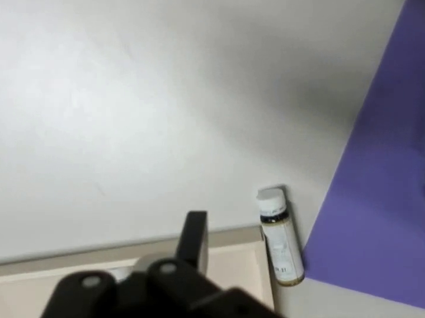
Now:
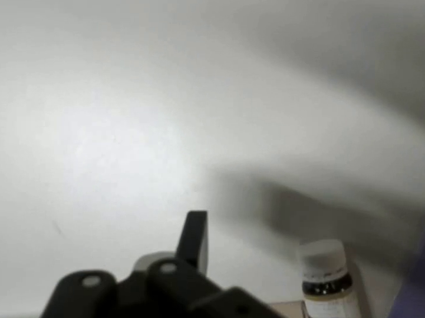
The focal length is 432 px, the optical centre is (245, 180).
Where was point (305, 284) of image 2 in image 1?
[262, 216]
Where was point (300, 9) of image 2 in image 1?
[253, 48]
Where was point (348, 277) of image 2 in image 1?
[286, 211]
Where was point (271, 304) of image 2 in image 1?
[241, 228]
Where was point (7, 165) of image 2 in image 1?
[62, 153]
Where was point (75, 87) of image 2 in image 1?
[106, 101]
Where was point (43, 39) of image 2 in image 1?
[81, 70]
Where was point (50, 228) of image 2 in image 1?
[96, 192]
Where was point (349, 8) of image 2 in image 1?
[283, 47]
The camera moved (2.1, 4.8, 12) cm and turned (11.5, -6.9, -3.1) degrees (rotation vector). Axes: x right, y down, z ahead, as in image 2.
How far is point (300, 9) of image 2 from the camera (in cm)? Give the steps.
Same point in image 1: (253, 48)
Lens distortion: small
Without the rotation = (253, 48) rotated by (-11.5, 6.9, 3.1) degrees = (309, 140)
Disparity in y = 140 - 9 = 131 px
Pixels from centre = 140 - 180 = -40 px
Depth = (focal length * move down - pixels from centre * move ahead) / disparity = (432 * 4.8 - (-40) * 12) / 131 = (2073.6 - (-480)) / 131 = 2553.6 / 131 = 19.5 cm
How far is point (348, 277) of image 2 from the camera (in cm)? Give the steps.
Same point in image 1: (286, 211)
Lens distortion: small
Without the rotation = (286, 211) rotated by (-11.5, 6.9, 3.1) degrees = (338, 306)
Disparity in y = 306 - 277 = 29 px
Pixels from centre = 306 - 180 = 126 px
Depth = (focal length * move down - pixels from centre * move ahead) / disparity = (432 * 4.8 - 126 * 12) / 29 = (2073.6 - 1512) / 29 = 561.6 / 29 = 19.4 cm
